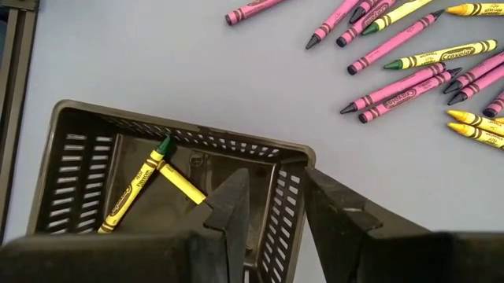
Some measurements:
- Measured horizontally, which is nearer the left border of the photo: the pink crayon at [439, 79] or the yellow crayon at [172, 175]?
- the yellow crayon
- To set a cup at the far left of the pair in the image, next to which object should it go, the pink crayon at [439, 79] or the yellow crayon at [172, 175]?
- the yellow crayon
- When a scanner sweeps this picture from top to bottom, does it reach the yellow crayon at [172, 175] earlier than the pink crayon at [439, 79]?
- no
